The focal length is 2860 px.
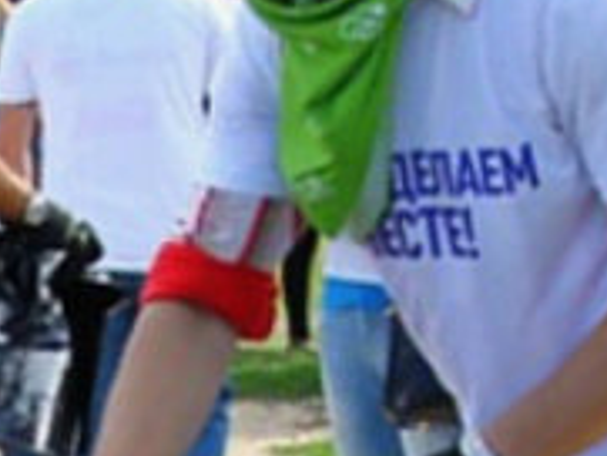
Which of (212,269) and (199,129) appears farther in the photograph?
(199,129)

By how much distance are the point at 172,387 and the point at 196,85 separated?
3.51 metres

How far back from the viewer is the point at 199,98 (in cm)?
654

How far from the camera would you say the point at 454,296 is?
114 inches

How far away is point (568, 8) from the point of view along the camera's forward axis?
8.89 feet

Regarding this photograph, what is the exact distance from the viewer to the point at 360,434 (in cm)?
521

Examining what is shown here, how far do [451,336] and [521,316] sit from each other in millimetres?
98

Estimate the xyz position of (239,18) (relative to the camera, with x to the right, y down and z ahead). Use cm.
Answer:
(-7, -22, 307)

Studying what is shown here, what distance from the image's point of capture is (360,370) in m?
5.18

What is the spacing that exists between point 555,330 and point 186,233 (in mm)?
427

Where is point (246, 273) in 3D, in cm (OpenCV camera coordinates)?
(-6, 5, 301)

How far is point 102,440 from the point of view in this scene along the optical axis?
3007 millimetres

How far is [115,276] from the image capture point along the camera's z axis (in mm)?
6351

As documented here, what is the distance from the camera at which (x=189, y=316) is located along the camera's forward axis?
303 centimetres

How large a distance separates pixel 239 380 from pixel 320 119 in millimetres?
7812

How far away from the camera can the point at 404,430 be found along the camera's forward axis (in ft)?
15.5

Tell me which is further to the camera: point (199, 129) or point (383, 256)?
point (199, 129)

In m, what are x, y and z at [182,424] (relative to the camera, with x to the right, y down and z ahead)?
(-0.13, 0.21, 3.01)

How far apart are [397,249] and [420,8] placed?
0.85ft

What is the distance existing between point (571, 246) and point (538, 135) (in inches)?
5.3
